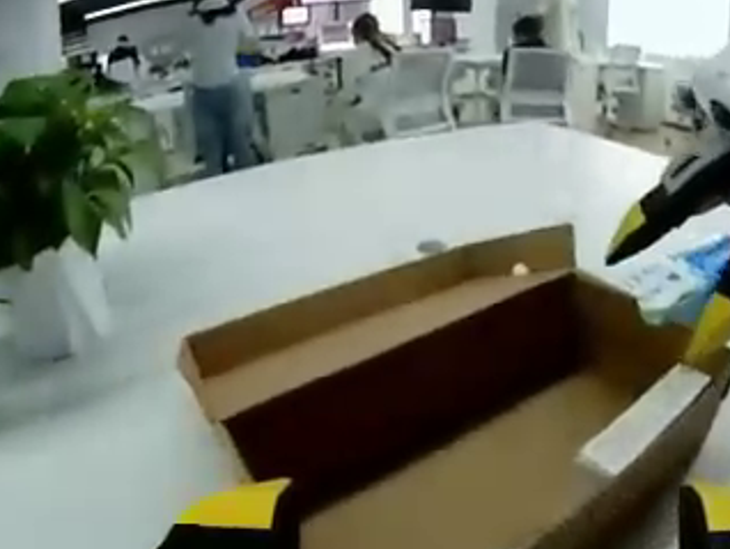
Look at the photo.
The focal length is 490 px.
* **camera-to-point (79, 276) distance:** 19.0 inches
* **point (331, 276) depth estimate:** 22.9 inches
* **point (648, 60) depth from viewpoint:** 165.0 inches
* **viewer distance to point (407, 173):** 36.2 inches
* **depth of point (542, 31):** 122.7 inches
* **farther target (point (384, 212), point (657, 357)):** point (384, 212)
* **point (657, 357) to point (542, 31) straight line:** 139.0 inches
